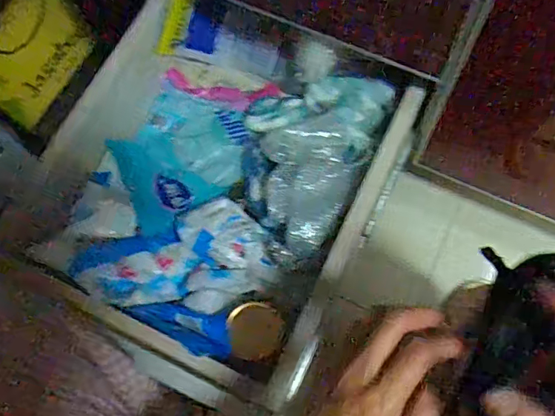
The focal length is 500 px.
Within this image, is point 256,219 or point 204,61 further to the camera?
point 204,61

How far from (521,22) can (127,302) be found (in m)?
0.654

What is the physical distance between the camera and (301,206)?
1.985 ft

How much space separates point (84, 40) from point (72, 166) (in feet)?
0.834

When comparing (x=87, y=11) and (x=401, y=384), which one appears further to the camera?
(x=87, y=11)

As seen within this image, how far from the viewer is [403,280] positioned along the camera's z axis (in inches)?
32.18

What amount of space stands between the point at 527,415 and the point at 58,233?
51.7cm

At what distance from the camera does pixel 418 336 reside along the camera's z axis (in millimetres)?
325

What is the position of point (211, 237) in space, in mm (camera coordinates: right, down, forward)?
(-79, 35, 617)

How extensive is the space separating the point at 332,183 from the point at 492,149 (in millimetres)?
320

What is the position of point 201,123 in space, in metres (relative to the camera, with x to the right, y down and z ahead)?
(-0.107, -0.121, 0.725)

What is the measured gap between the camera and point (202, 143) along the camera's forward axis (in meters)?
0.714

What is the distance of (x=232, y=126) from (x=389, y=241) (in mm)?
318

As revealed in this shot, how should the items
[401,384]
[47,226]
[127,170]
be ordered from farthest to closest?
1. [127,170]
2. [47,226]
3. [401,384]

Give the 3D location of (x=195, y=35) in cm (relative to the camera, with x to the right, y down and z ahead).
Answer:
(-11.9, -25.2, 74.6)

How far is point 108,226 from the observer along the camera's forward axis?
0.625 metres

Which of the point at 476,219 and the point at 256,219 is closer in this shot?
the point at 256,219

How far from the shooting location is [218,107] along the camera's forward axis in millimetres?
730

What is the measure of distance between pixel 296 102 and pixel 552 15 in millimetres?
375

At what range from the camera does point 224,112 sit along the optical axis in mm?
728

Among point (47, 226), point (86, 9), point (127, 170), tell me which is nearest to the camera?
point (47, 226)

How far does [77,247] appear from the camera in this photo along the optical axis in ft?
1.955

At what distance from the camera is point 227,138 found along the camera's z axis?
28.28 inches
